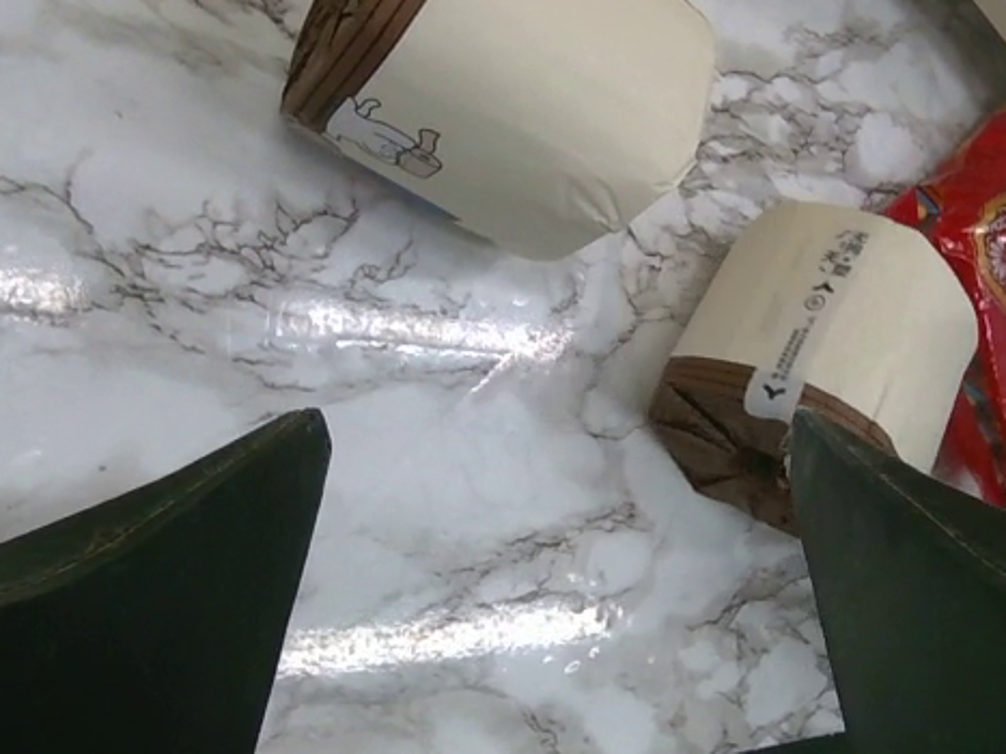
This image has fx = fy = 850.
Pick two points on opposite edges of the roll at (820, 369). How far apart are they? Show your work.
Actual span ≈ 14.4 cm
Endpoints: (753, 514), (889, 221)
Span in the image = √((889 − 753)² + (514 − 221)²) = 323 px
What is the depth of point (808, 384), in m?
0.313
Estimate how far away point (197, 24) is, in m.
0.295
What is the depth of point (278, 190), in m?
0.306
